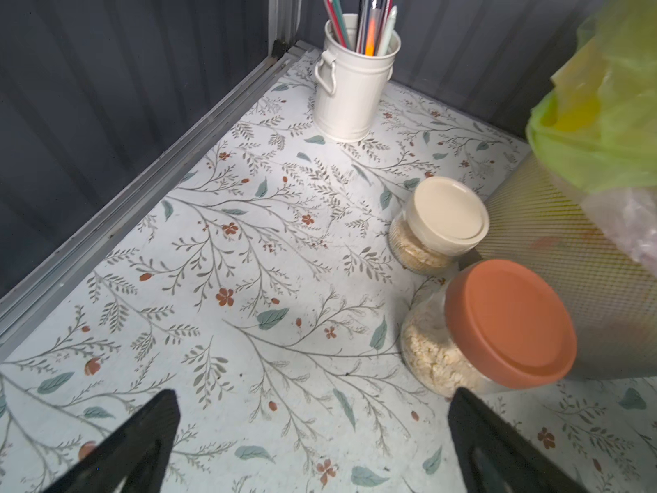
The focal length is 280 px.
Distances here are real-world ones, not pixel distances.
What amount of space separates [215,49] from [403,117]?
310 mm

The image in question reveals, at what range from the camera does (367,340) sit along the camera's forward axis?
0.279 meters

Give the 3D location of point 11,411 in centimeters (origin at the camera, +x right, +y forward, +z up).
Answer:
(-23.9, 19.4, -11.7)

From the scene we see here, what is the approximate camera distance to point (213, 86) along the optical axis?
1.419 feet

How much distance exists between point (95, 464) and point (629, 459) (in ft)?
1.404

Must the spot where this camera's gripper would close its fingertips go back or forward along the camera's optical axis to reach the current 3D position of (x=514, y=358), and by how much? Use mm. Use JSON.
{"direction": "forward", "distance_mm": 86}

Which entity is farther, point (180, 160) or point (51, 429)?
point (180, 160)

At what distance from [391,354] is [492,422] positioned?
0.678 ft

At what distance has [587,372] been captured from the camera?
0.283 metres

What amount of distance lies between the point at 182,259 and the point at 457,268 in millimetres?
313

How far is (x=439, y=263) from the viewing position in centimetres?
29.6

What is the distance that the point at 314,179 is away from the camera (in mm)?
363

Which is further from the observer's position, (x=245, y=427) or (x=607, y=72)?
(x=245, y=427)

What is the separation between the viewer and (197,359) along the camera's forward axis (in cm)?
23.7

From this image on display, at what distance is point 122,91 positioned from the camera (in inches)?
11.63

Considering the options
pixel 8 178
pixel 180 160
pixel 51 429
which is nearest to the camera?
pixel 51 429

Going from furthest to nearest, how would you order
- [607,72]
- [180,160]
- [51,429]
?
[180,160], [51,429], [607,72]

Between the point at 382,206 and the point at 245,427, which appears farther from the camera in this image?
the point at 382,206

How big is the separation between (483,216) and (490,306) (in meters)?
0.125

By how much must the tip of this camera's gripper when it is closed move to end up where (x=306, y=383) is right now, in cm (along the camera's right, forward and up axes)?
(-1.5, 15.3, -6.5)

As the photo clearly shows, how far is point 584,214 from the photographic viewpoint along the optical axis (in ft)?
0.649

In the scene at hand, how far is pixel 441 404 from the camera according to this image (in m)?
0.266

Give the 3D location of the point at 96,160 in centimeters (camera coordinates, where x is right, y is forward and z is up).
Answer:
(-26.4, 29.7, 9.2)

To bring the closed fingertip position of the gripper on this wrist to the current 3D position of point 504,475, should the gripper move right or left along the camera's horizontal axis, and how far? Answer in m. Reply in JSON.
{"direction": "right", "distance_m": 0.049}

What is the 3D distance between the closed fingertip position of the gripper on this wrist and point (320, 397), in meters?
0.168

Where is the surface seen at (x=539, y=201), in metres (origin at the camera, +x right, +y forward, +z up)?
(0.182, 0.251, 0.036)

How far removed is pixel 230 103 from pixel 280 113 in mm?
110
